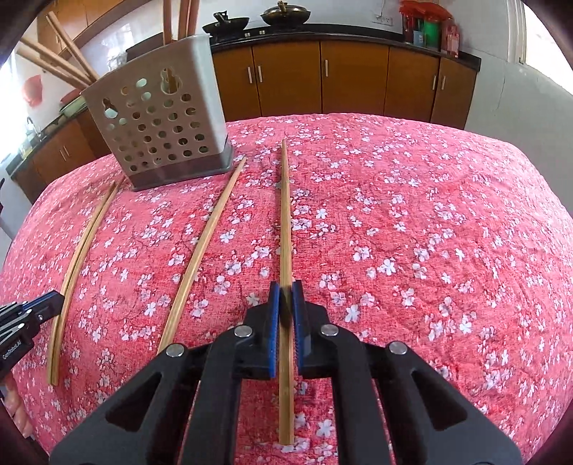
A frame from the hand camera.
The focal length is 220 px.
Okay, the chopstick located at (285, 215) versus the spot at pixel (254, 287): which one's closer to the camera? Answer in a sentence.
From the camera's viewpoint, the closer of the chopstick located at (285, 215) and the spot at pixel (254, 287) is the spot at pixel (254, 287).
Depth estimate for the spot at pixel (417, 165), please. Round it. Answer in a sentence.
The spot at pixel (417, 165) appears at a camera distance of 21 centimetres.
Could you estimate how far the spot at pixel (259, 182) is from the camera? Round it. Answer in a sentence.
The spot at pixel (259, 182) appears at a camera distance of 20 centimetres.
